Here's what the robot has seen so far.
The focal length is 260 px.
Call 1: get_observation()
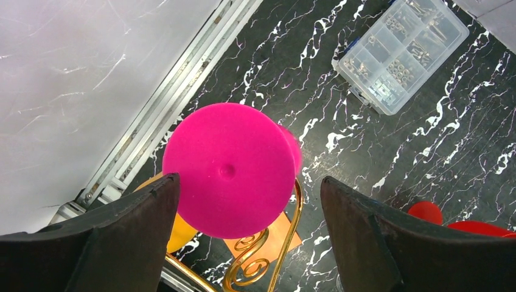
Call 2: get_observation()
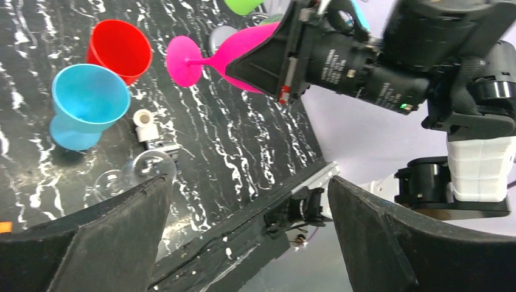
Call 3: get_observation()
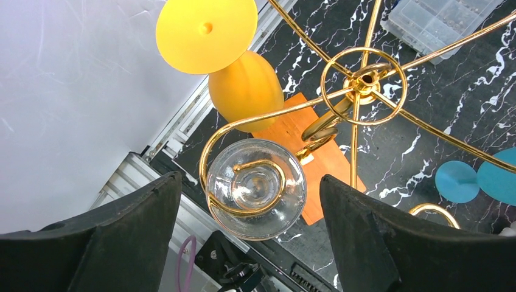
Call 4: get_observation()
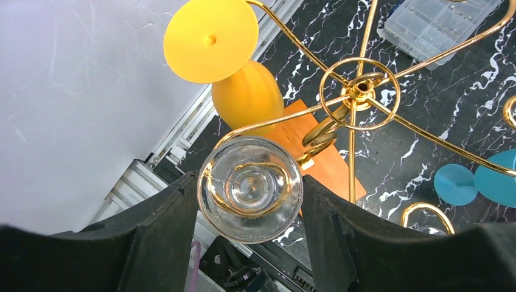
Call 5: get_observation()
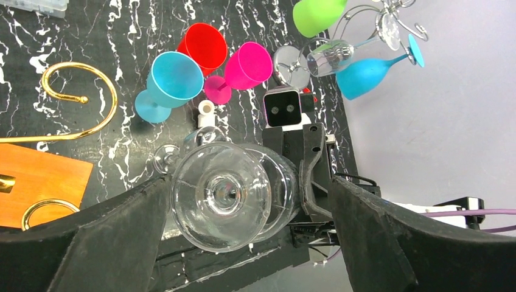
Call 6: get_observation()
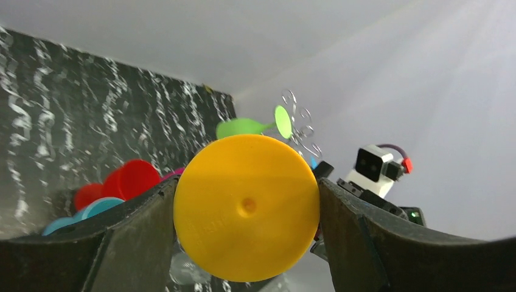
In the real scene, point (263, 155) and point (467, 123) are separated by 79.9 cm, point to point.
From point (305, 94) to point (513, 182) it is 61.8 cm.
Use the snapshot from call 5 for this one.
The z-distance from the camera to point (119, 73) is 53.0 cm.
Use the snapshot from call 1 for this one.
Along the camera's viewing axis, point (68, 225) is 7.7 cm out.
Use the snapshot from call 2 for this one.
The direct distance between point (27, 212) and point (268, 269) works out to 50.0 cm.
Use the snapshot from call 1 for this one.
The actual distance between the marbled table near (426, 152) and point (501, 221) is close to 21.6 cm.
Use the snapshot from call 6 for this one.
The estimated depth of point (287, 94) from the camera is 100.7 cm.
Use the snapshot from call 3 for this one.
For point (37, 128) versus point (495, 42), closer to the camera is point (37, 128).
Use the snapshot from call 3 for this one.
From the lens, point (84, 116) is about 35.6 cm away.
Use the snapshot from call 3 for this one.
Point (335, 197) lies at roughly 12.4 cm from the camera.
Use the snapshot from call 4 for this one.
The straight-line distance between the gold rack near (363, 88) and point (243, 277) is 29.5 cm.
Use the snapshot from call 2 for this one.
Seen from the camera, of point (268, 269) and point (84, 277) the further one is point (268, 269).
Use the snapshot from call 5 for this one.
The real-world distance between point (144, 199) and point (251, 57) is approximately 49.2 cm.
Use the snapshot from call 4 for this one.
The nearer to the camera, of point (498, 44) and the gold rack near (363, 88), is the gold rack near (363, 88).
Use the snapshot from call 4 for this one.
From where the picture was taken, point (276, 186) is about 13.3 cm away.
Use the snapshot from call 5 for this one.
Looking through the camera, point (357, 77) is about 60.2 cm away.
